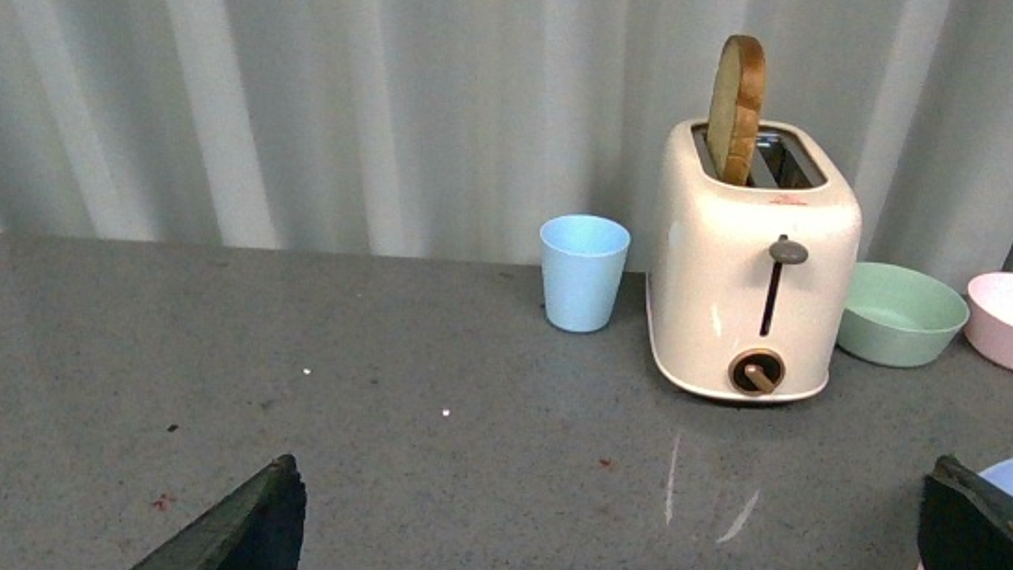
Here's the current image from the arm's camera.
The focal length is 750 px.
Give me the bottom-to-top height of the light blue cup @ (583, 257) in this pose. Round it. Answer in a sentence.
I'd say 8 cm.
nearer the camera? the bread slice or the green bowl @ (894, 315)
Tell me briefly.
Closer: the bread slice
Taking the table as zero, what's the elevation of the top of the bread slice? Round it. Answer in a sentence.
It reaches 24 cm.
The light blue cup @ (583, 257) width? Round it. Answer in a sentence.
My estimate is 7 cm.
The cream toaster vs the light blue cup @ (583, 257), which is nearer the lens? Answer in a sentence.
The cream toaster is closer to the camera.
